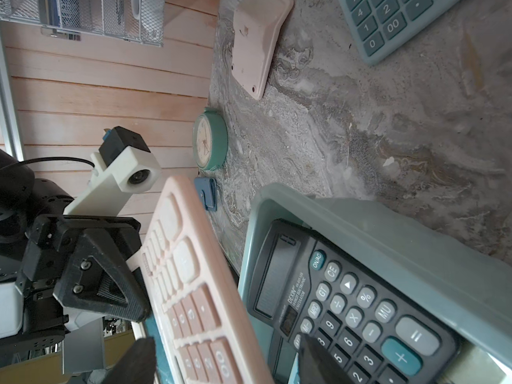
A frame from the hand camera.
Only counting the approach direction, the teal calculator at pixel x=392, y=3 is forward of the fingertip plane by 9.3 inches.
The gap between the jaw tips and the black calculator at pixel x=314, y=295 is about 6.1 inches.
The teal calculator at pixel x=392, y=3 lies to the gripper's right.
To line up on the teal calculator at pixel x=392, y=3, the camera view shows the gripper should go up.
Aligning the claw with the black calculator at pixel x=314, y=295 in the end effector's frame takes 2.9 inches to the right and 3.3 inches down.
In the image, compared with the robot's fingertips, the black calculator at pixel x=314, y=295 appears higher.
